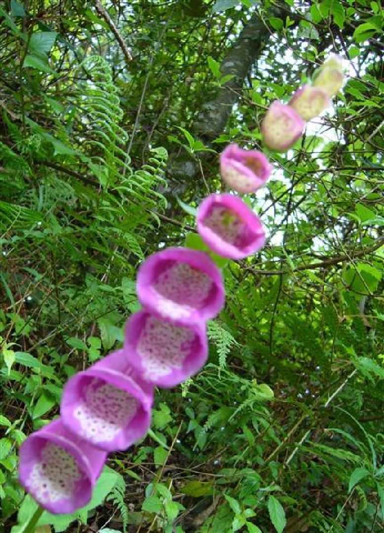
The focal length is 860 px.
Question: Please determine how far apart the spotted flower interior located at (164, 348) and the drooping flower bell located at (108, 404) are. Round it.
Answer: 1 in.

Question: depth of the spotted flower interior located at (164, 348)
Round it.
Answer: 12 in.

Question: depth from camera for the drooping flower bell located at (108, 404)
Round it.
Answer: 12 in.

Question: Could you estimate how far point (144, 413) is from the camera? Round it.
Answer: 12 in.

